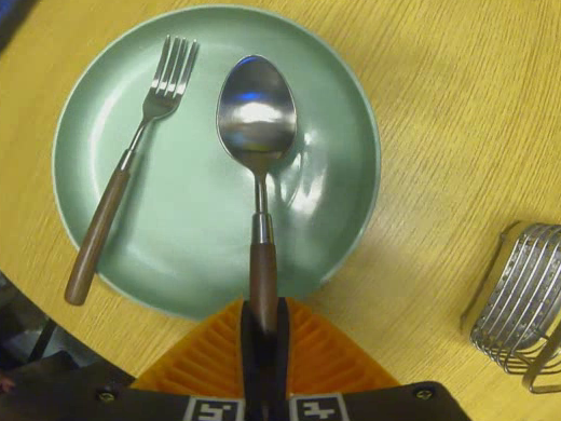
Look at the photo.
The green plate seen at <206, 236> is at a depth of 20.9 centimetres.
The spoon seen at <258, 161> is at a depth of 17.6 centimetres.
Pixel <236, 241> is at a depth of 20.8 centimetres.
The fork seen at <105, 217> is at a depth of 19.4 centimetres.
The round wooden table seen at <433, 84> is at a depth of 20.2 centimetres.
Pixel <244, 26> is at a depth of 19.3 centimetres.
